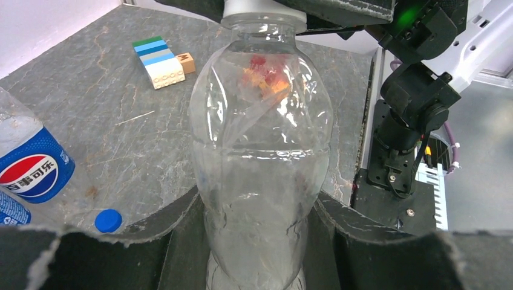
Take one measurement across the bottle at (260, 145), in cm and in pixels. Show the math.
True size ≈ 4.8 cm
Endpoints: (192, 145), (328, 145)
Size in the image = 328 - 192 = 136 px
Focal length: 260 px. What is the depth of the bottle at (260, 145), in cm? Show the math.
Depth = focal length × true size / size in the image = 260 × 4.8 / 136 = 9.2 cm
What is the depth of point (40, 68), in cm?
54.5
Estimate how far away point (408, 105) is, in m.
0.34
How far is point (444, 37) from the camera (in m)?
0.22
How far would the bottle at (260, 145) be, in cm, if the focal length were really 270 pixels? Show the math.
Depth = focal length × true size / size in the image = 270 × 4.8 / 136 = 9.5 cm
